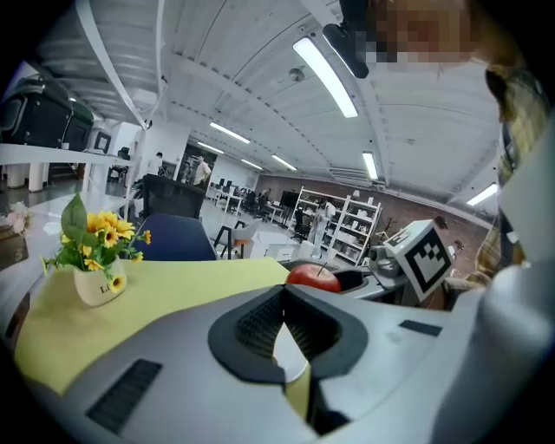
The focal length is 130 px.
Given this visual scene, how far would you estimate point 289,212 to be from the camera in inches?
199.95

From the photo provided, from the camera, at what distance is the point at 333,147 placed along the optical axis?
10.285 feet

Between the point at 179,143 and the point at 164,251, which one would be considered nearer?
the point at 164,251

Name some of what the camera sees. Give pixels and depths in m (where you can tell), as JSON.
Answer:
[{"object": "plate", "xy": [288, 349]}, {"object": "apple", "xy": [312, 277], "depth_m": 0.157}]

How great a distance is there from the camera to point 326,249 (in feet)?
14.449

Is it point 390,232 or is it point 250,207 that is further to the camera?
point 250,207

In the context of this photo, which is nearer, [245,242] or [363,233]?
[245,242]

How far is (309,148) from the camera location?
3.566 metres

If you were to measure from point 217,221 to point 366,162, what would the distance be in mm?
4036

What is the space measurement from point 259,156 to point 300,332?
5739 mm

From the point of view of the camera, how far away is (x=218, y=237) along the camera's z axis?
136.8 centimetres

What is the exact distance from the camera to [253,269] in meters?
0.509

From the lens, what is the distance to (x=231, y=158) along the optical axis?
5.043 meters

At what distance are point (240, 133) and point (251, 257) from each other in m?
4.228

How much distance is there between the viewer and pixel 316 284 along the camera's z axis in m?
0.151

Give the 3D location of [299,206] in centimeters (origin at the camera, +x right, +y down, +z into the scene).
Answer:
(78.4, -55.0, 509.7)

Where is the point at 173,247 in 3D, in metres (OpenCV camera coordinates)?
(-0.514, 0.130, 0.525)

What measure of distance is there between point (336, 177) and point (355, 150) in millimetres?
1611
